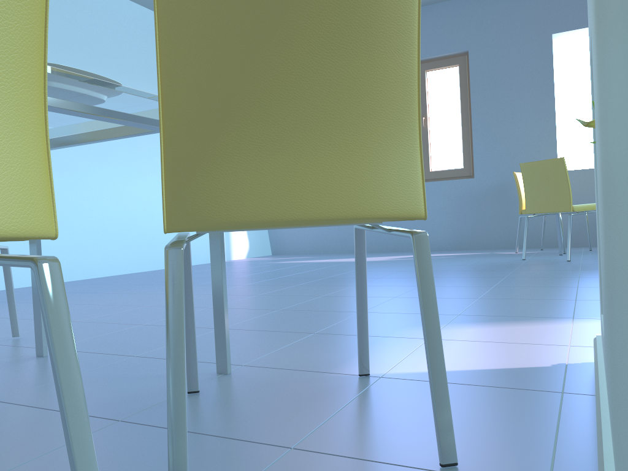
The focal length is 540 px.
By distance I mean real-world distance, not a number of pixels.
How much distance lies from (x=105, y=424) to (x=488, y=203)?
4.89 m

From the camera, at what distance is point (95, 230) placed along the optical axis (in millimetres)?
4342

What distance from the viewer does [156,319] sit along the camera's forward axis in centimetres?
208

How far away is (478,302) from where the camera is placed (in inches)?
83.1

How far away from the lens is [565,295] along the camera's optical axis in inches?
85.3

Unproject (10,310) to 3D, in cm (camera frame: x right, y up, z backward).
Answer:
(-102, -25, -182)

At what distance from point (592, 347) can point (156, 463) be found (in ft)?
3.44

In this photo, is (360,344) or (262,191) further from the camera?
(360,344)

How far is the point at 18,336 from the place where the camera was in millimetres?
1865

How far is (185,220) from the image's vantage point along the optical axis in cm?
70

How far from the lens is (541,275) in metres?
2.89

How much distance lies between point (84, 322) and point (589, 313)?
5.95 feet

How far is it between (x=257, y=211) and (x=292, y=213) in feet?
0.15

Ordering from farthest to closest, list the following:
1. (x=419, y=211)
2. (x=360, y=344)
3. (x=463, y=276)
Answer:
(x=463, y=276)
(x=360, y=344)
(x=419, y=211)

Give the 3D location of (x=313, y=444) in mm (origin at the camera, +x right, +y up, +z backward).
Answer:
(0, -316, -819)

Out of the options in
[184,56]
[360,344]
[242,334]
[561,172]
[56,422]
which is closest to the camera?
[184,56]

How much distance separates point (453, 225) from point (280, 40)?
5025 millimetres

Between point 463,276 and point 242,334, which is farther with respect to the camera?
point 463,276

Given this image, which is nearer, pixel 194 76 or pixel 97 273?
pixel 194 76

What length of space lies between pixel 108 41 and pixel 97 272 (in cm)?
201

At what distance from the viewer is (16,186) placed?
0.47 m

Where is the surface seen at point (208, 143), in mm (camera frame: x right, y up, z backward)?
(-137, 119, -702)

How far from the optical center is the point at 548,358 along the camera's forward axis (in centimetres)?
124
